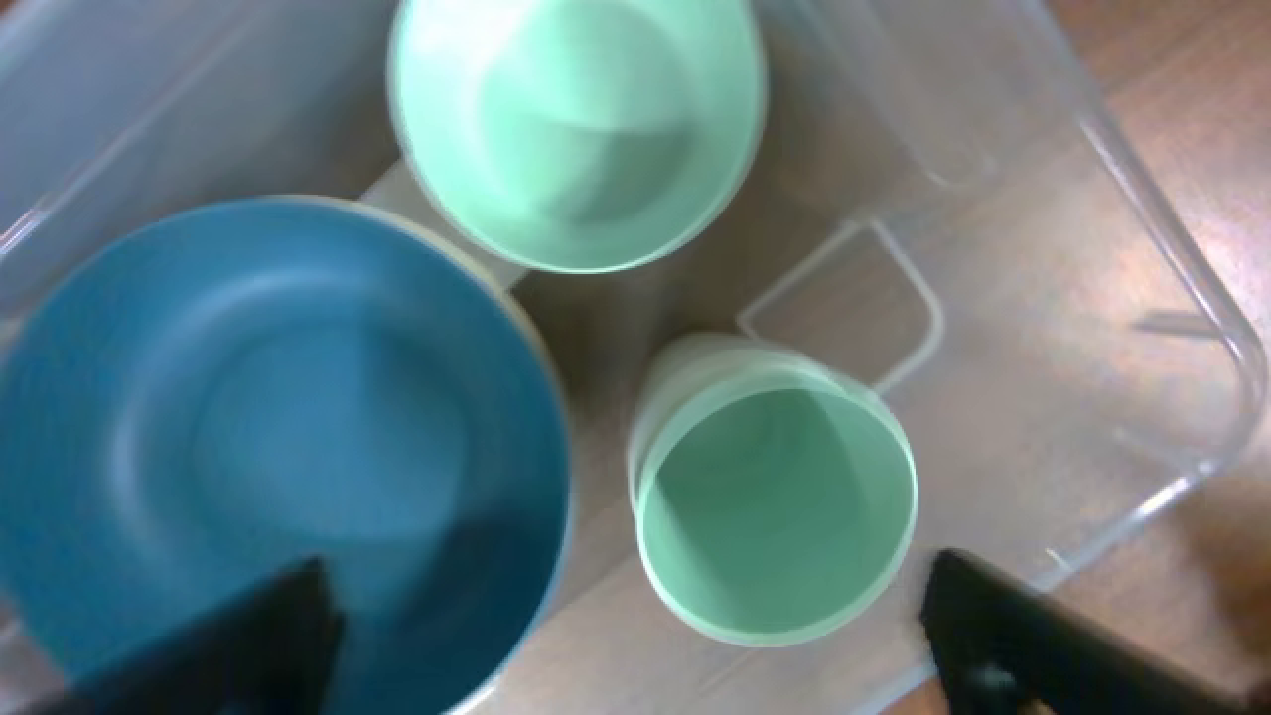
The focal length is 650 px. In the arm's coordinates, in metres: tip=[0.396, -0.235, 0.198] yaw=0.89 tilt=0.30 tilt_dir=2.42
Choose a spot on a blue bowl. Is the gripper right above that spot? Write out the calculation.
Blue bowl: at (281, 400)
Spot straight below the gripper: (631, 366)
Gap right in the image ≈ -0.148 m
Gap up in the image ≈ -0.012 m
Image right, in the arm's axes = (cos(yaw), sin(yaw)) = (cos(0.89), sin(0.89)) = (0.629, 0.777)
Image up, in the arm's axes = (-sin(yaw), cos(yaw)) = (-0.777, 0.629)
Move = gap right * image right + gap up * image up = -0.148 * (0.629, 0.777) + (-0.012) * (-0.777, 0.629) = (-0.084, -0.123) m
Goal = tip + move = (0.396, -0.235) + (-0.084, -0.123) = (0.312, -0.358) m
Distance to move = sqrt((-0.084)^2 + (-0.123)^2) = 0.149 m
Lined up (within 0.02 m)? 0.149 >= 0.02, so no
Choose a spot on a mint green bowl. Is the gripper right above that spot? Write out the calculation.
Mint green bowl: at (580, 106)
Spot straight below the gripper: (631, 366)
Gap right in the image ≈ -0.019 m
Gap up in the image ≈ 0.108 m
Image right, in the arm's axes = (cos(yaw), sin(yaw)) = (cos(0.89), sin(0.89)) = (0.629, 0.777)
Image up, in the arm's axes = (-sin(yaw), cos(yaw)) = (-0.777, 0.629)
Move = gap right * image right + gap up * image up = -0.019 * (0.629, 0.777) + 0.108 * (-0.777, 0.629) = (-0.096, 0.053) m
Goal = tip + move = (0.396, -0.235) + (-0.096, 0.053) = (0.300, -0.182) m
Distance to move = sqrt((-0.096)^2 + 0.053^2) = 0.110 m
Lined up (within 0.02 m)? 0.110 >= 0.02, so no
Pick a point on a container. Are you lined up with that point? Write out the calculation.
Container: at (950, 247)
Spot straight below the gripper: (631, 366)
Gap right in the image ≈ 0.144 m
Gap up in the image ≈ 0.055 m
Image right, in the arm's axes = (cos(yaw), sin(yaw)) = (cos(0.89), sin(0.89)) = (0.629, 0.777)
Image up, in the arm's axes = (-sin(yaw), cos(yaw)) = (-0.777, 0.629)
Move = gap right * image right + gap up * image up = 0.144 * (0.629, 0.777) + 0.055 * (-0.777, 0.629) = (0.048, 0.146) m
Goal = tip + move = (0.396, -0.235) + (0.048, 0.146) = (0.444, -0.089) m
Distance to move = sqrt(0.048^2 + 0.146^2) = 0.154 m
Lined up (within 0.02 m)? 0.154 >= 0.02, so no
